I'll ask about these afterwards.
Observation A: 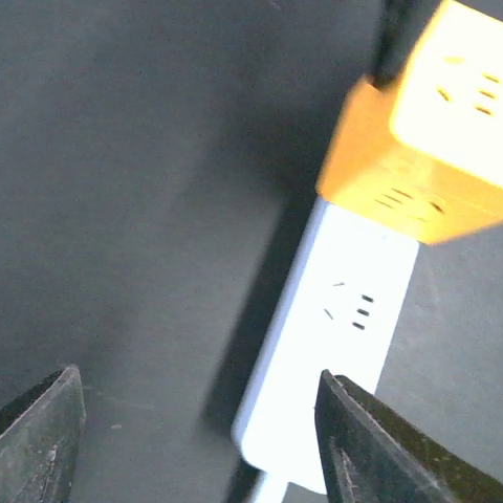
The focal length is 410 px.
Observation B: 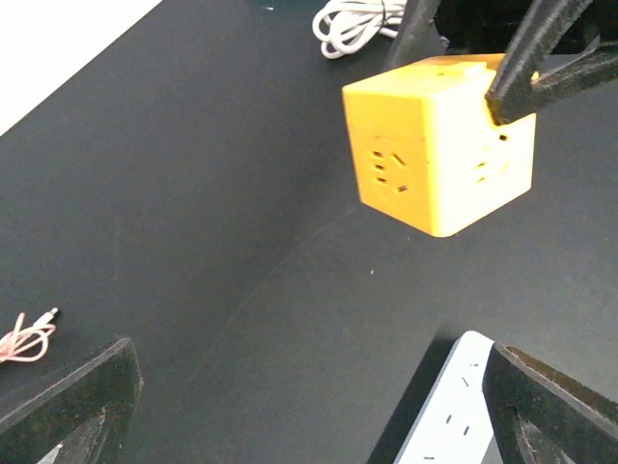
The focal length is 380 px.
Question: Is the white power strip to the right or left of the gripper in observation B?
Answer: right

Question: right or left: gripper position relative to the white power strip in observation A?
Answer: left

